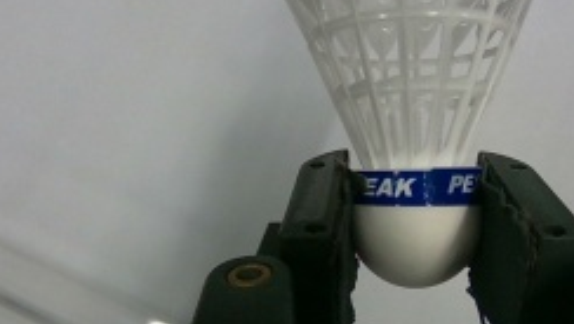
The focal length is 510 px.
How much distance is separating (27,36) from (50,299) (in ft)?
0.479

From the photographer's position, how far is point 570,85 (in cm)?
24.5

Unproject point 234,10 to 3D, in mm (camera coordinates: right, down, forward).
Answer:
(-28, -83, 290)

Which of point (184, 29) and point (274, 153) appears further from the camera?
point (184, 29)

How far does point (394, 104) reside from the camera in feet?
0.272

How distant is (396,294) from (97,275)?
149 millimetres

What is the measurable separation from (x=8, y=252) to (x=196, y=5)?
0.531 ft

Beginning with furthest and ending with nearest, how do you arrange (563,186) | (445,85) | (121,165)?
(121,165), (563,186), (445,85)

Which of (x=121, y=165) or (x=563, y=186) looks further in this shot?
(x=121, y=165)

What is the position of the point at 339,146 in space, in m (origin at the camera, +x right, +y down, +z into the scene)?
(0.028, -0.008, 0.261)

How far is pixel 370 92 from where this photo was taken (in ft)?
0.274

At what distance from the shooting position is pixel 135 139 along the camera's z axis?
28.4 centimetres

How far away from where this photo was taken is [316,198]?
8.7 centimetres

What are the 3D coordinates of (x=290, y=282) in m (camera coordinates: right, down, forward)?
(0.001, 0.017, 0.071)

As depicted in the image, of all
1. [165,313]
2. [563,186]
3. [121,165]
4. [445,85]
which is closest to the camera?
[445,85]

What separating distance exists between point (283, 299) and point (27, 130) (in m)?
0.269

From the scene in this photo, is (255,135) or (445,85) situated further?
(255,135)

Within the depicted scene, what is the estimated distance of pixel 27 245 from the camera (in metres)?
0.281

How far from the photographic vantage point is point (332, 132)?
10.37 inches

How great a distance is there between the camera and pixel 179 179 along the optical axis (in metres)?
0.274

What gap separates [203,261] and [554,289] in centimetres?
21.0

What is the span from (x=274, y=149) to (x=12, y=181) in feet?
0.456

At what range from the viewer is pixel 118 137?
28.6 cm
